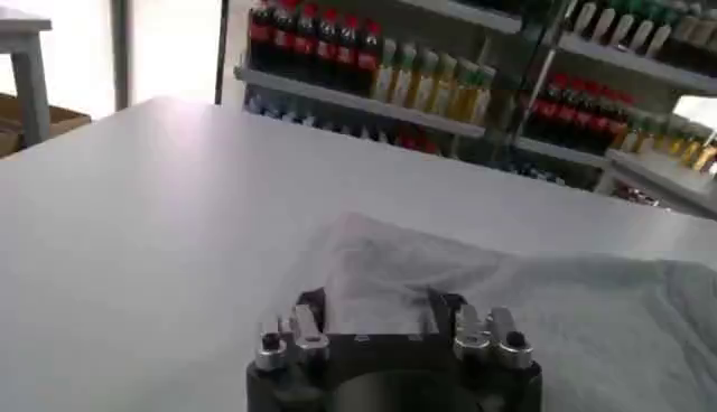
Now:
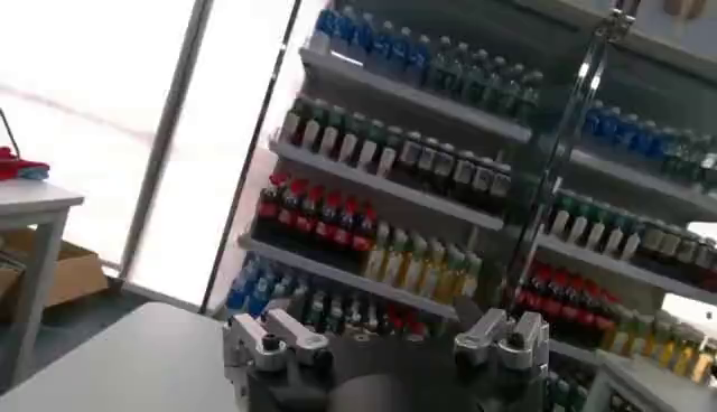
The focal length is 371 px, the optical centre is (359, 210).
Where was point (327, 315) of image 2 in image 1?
hidden
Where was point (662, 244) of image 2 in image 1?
[694, 34]
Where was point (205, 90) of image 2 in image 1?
out of view
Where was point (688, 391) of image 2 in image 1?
[692, 175]
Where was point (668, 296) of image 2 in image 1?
[682, 98]
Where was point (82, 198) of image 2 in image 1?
[49, 22]
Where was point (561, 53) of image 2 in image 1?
out of view
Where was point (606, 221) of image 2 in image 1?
[636, 11]
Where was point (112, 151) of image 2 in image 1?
out of view
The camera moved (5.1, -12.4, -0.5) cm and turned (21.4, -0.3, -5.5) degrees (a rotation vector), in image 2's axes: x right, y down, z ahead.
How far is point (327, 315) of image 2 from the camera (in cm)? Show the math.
Match in image 1: hidden, so can't triangulate
Estimated depth ~ 135.5 cm
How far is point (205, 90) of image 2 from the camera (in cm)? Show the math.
Match in image 1: out of view, so can't triangulate
Estimated depth ~ 188.0 cm
